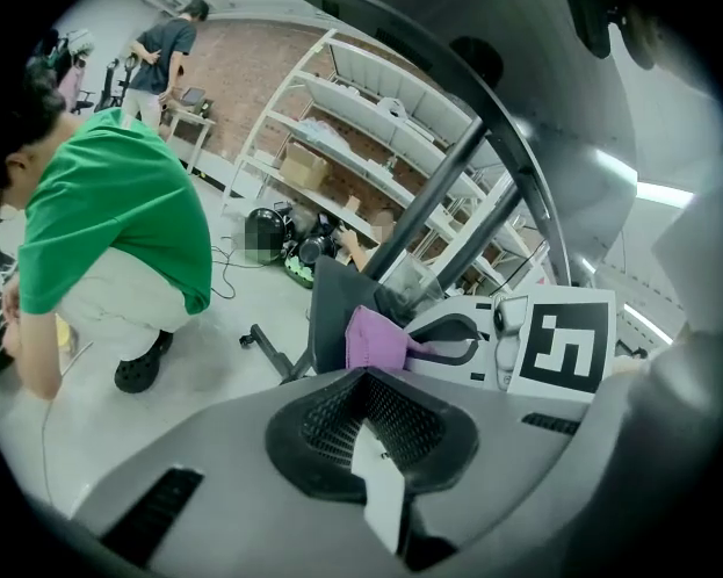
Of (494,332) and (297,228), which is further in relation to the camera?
(297,228)

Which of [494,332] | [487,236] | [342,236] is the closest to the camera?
[494,332]

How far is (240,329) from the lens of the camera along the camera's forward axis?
2.378 feet

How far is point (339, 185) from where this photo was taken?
68.21 inches

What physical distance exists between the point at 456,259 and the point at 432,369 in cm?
37.5

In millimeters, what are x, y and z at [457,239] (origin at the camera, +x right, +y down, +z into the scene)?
(815, -415, 1346)

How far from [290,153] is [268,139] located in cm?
108.0

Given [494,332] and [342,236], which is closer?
[494,332]

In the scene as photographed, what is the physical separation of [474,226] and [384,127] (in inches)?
44.75

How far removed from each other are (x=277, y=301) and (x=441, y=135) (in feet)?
7.061

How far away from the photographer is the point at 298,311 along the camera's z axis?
1066 mm

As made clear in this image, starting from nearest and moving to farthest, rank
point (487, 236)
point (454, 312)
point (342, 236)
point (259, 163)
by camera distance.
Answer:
point (454, 312), point (487, 236), point (342, 236), point (259, 163)

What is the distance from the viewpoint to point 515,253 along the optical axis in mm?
1692

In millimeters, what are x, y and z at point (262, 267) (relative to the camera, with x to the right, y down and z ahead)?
(-708, -152, 1159)

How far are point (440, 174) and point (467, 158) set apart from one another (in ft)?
0.236

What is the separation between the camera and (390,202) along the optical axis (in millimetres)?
1805

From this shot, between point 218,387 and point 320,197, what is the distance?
1316 millimetres

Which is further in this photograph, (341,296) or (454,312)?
(341,296)

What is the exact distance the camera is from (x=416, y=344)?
0.599ft

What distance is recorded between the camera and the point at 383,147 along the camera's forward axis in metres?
1.541

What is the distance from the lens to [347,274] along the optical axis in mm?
320

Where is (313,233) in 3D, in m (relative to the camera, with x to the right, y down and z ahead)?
(-0.351, -0.407, 1.235)

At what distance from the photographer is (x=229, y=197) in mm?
1241
